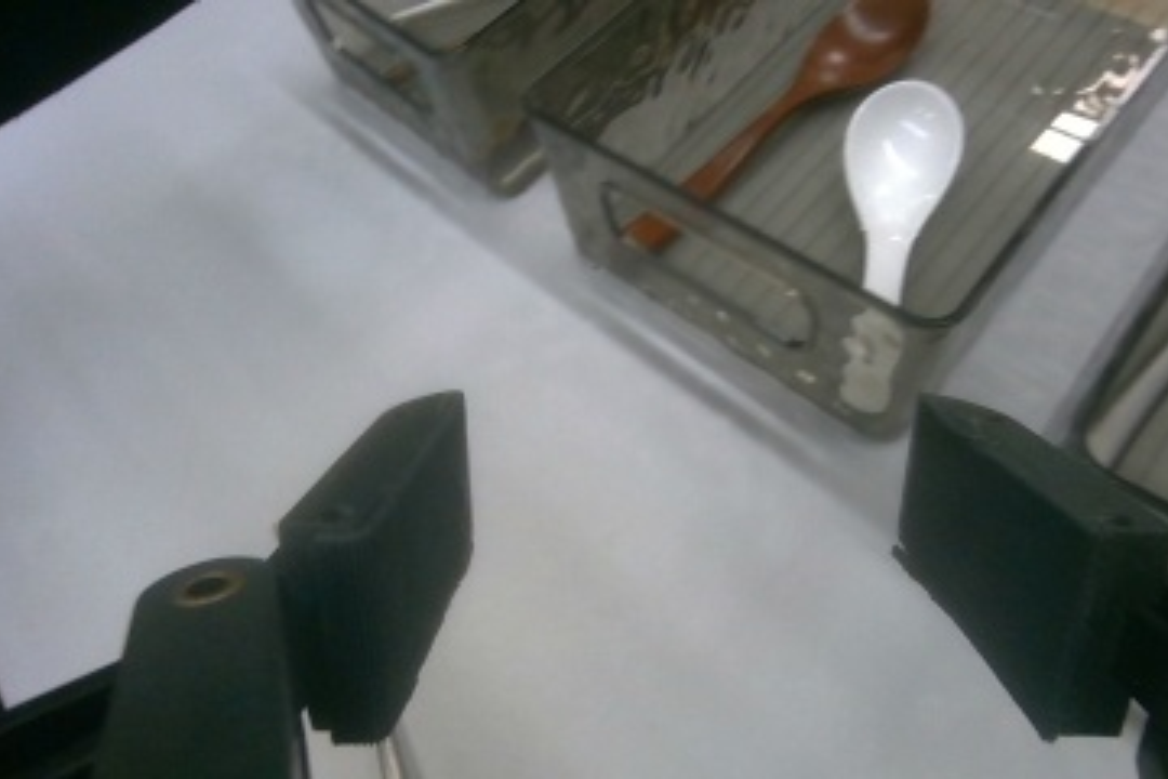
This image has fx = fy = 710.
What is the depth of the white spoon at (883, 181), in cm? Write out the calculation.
True span ≈ 3.6 cm
Opposite edges: (846, 165), (935, 204)
Apparent span = √((935 - 846)² + (204 - 165)²) = 97 px
Depth = focal length × true span / apparent span = 710 × 3.6 / 97 = 26.4 cm
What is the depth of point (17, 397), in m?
0.306
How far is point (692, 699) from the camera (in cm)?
21.1
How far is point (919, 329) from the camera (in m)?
0.172
